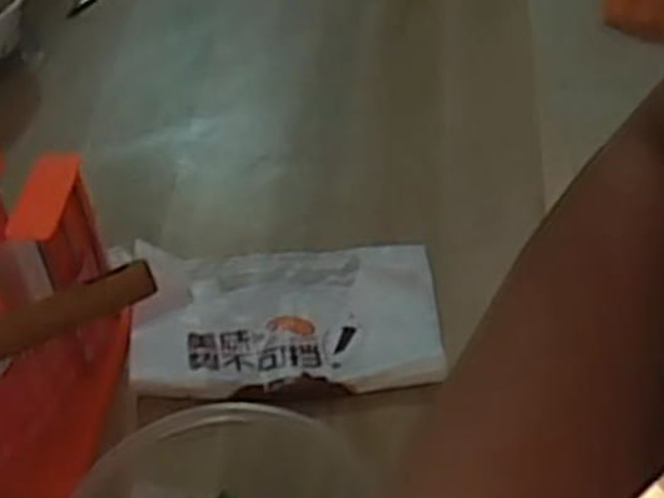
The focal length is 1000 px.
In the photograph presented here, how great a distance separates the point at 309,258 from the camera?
2.542 feet

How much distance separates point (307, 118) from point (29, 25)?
1.177 feet

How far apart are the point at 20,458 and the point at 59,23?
581 mm

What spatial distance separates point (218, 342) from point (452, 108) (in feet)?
1.110

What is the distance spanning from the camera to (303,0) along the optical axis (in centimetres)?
105.4

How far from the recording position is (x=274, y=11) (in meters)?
1.046

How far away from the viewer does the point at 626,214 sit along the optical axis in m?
0.331

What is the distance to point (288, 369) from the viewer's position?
695mm

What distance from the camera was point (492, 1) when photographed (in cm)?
101.5

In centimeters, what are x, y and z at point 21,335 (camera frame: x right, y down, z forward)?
(-17.8, 4.9, 56.0)

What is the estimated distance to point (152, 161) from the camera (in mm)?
875

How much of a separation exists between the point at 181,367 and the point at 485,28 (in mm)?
495

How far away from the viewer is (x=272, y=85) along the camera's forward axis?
0.947m

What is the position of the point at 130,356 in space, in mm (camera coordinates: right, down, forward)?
(-144, 76, 700)

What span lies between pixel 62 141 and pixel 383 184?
0.291 m

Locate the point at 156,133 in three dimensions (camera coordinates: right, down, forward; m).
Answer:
(-0.164, -0.107, 0.911)

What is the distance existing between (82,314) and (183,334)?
0.160 m

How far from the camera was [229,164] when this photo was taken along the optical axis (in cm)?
87.1
